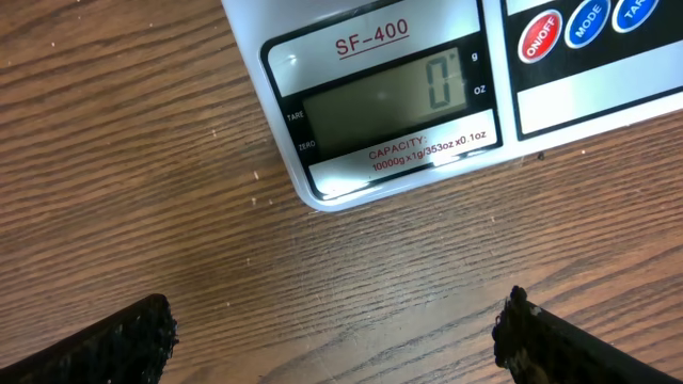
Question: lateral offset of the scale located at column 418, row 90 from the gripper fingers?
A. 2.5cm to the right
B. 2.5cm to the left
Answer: A. 2.5cm to the right

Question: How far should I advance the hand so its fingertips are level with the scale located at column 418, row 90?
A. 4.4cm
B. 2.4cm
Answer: A. 4.4cm

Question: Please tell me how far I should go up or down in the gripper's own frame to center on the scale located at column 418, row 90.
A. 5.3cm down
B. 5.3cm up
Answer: B. 5.3cm up

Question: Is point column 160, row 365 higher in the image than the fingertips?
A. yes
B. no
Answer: B. no

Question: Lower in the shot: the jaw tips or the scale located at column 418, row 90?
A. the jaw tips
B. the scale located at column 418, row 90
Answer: A. the jaw tips

